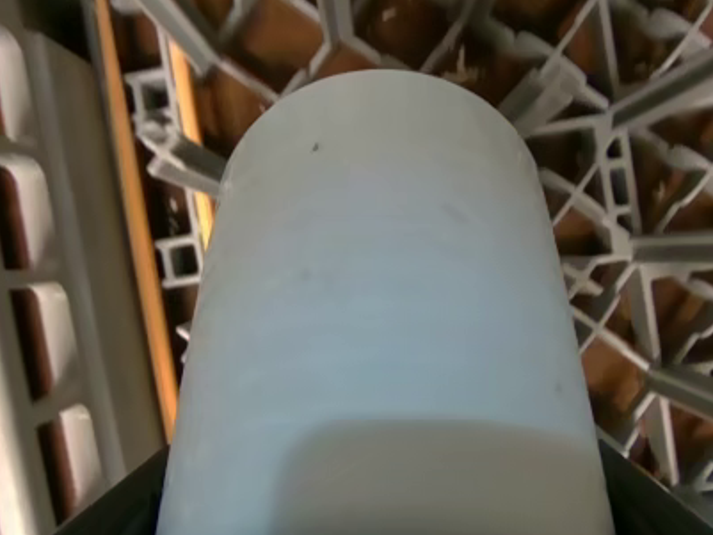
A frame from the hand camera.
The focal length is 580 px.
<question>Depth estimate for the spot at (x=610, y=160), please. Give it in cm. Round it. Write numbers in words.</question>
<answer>Twenty-three centimetres</answer>
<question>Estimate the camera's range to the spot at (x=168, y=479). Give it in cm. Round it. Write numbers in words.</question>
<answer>Eight centimetres</answer>
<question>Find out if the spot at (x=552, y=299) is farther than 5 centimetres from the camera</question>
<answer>Yes</answer>
